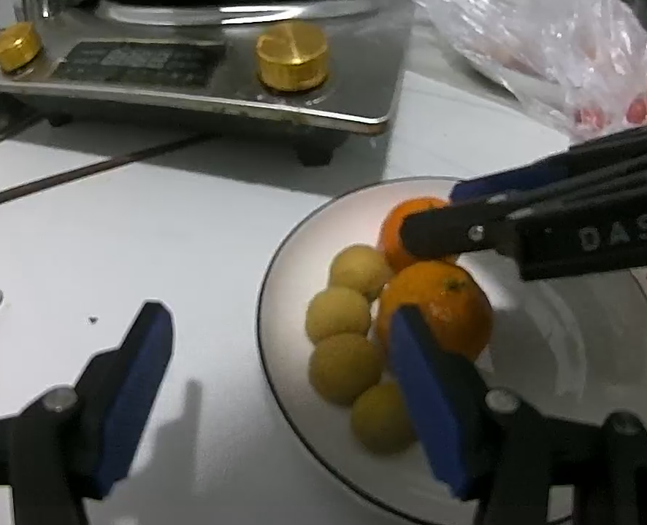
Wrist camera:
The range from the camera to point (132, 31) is 27 cm.
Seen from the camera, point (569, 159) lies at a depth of 17 cm.
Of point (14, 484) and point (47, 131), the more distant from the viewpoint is point (47, 131).
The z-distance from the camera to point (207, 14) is 27 cm.
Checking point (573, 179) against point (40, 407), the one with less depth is point (40, 407).
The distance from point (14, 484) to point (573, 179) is 15 cm.
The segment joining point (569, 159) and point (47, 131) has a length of 38 cm.
